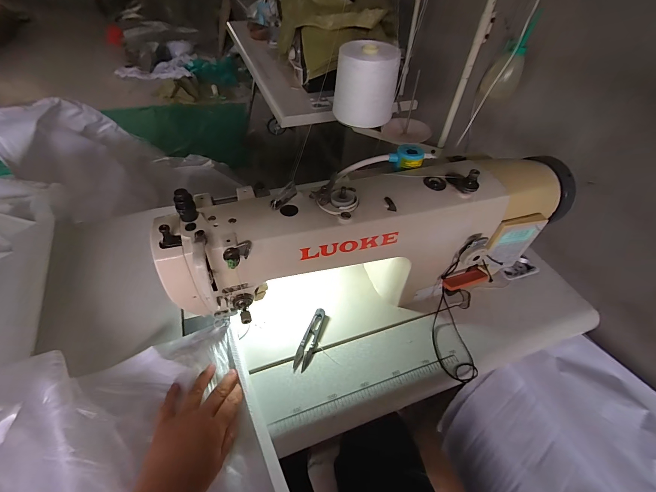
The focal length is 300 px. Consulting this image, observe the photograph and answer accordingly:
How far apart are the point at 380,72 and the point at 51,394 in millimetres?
796

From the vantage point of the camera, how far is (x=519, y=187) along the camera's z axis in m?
0.439

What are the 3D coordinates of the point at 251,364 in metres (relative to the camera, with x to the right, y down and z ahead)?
(-0.112, 0.174, 0.444)

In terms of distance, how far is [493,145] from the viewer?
96.8cm

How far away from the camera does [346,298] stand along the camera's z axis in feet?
1.761

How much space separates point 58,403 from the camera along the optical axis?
1.158ft

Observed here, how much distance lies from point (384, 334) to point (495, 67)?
1.914 ft

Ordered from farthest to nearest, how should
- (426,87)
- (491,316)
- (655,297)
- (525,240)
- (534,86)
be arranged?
1. (426,87)
2. (534,86)
3. (655,297)
4. (491,316)
5. (525,240)

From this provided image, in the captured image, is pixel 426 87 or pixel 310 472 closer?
pixel 310 472

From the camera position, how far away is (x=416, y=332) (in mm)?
502

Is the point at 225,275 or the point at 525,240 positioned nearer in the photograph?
the point at 225,275

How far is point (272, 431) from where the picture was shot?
1.281 feet

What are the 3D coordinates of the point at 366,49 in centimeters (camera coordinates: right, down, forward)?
(8.9, -45.7, 70.3)

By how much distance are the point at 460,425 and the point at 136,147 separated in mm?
1740

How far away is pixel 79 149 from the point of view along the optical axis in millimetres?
1205

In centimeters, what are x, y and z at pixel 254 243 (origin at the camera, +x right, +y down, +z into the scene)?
(-7.9, -0.3, 32.5)

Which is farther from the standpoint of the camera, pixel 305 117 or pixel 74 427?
pixel 305 117

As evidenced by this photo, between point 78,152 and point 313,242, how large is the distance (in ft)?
4.443

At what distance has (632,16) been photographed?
0.664 meters

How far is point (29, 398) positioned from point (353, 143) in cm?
122.7

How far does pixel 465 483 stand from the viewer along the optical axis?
2.079ft

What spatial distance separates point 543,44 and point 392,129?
1.497ft

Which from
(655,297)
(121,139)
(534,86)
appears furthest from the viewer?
(121,139)
